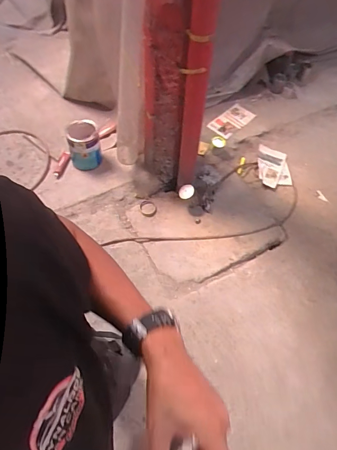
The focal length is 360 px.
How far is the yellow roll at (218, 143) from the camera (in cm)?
188.1
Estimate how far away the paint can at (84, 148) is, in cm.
165.9
